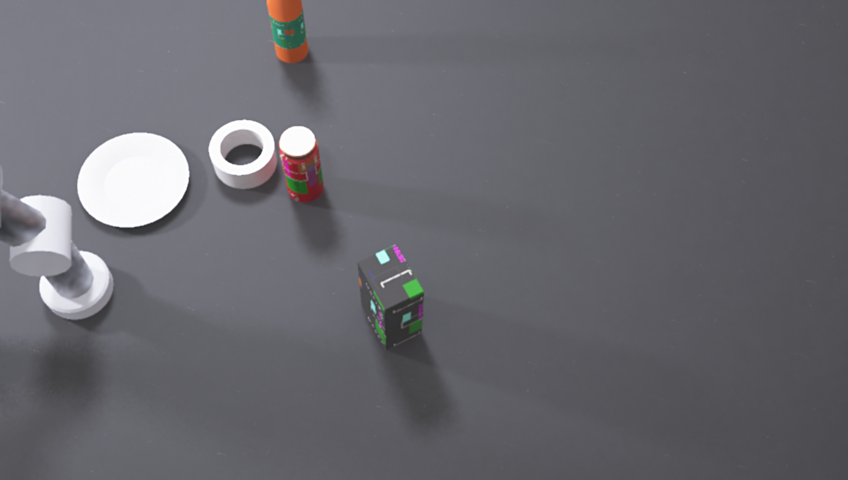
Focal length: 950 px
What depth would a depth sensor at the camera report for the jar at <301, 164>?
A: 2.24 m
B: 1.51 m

B: 1.51 m

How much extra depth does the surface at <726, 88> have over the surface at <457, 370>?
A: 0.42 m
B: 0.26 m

B: 0.26 m

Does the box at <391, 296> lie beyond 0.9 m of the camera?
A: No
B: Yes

B: Yes

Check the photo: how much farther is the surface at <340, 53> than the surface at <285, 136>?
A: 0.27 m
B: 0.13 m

A: 0.27 m

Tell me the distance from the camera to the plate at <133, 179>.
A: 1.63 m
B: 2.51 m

A: 1.63 m

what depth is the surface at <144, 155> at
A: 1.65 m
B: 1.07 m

A: 1.65 m

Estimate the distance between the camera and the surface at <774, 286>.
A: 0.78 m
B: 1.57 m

B: 1.57 m

